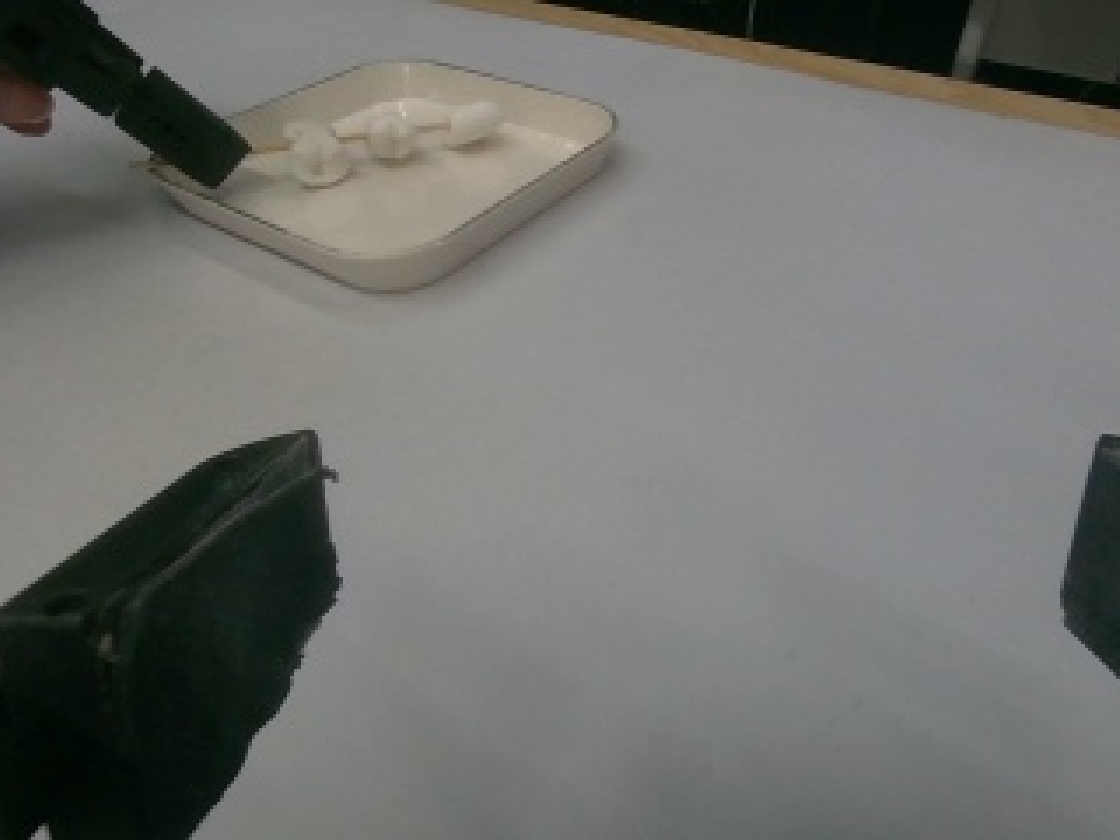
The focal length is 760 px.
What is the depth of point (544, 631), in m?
0.168
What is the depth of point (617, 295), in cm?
26.1
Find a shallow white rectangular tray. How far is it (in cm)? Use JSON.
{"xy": [390, 229], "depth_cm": 29.2}
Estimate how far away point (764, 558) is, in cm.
18.1
